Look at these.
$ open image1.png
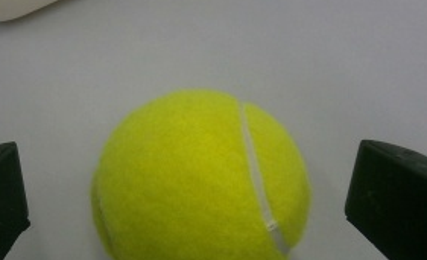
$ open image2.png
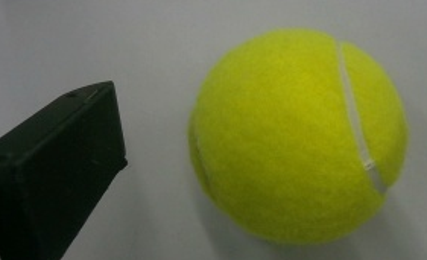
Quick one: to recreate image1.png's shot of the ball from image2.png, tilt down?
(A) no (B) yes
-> (A) no
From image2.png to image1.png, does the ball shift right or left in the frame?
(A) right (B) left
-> (B) left
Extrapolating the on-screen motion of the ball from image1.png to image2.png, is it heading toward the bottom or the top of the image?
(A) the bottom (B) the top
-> (B) the top
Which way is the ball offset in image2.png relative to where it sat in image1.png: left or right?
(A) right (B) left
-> (A) right
